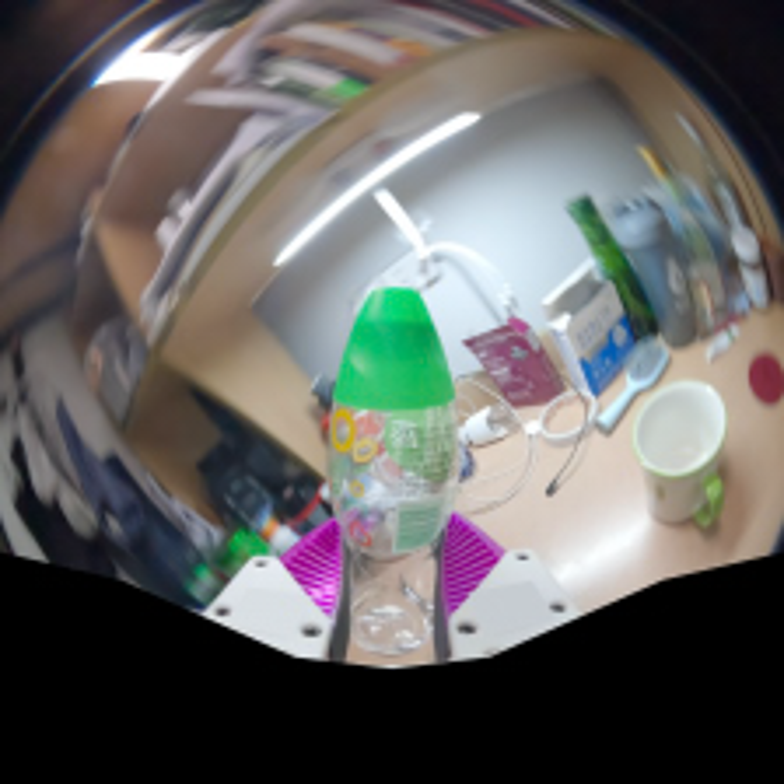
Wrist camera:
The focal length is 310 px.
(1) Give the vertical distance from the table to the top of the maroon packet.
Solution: It reaches 14.7 cm.
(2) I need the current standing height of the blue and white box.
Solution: Its top is 13.0 cm up.
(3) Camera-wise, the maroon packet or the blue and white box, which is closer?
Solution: I'd say the blue and white box.
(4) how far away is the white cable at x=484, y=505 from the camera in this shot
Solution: 37.9 cm, roughly.
